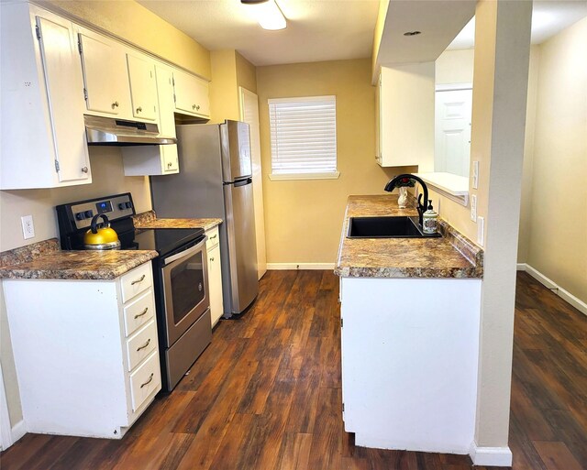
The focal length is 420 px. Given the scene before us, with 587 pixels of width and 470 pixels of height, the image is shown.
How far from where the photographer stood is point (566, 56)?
3.74m

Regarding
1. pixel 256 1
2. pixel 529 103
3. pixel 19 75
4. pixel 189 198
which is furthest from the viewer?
pixel 529 103

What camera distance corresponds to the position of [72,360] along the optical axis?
6.88 ft

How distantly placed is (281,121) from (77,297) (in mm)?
3449

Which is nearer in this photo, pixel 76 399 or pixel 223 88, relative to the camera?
pixel 76 399

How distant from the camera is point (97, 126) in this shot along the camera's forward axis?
91.8 inches

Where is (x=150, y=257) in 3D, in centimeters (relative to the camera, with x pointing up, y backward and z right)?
(-13, -229, -78)

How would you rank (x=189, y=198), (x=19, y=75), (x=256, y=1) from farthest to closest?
(x=189, y=198) → (x=256, y=1) → (x=19, y=75)

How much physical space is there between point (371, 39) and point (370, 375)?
316cm

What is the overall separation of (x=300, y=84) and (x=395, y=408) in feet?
12.7

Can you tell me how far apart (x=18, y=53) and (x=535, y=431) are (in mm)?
3041

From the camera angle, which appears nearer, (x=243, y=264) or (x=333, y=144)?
(x=243, y=264)

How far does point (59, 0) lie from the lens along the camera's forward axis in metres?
2.04

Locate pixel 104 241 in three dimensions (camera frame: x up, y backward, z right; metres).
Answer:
(-0.04, -2.43, -1.10)

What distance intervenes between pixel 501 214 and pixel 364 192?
10.7 feet

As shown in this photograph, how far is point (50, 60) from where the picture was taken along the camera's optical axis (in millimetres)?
2006

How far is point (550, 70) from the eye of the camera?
403cm

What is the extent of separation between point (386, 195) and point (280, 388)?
2.72 metres

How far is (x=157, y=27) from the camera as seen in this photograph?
3027mm

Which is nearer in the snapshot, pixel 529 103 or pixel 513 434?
pixel 513 434

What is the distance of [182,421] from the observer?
7.36 ft

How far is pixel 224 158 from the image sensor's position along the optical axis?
340 centimetres

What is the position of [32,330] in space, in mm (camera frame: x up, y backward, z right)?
(-483, -2107, -1320)
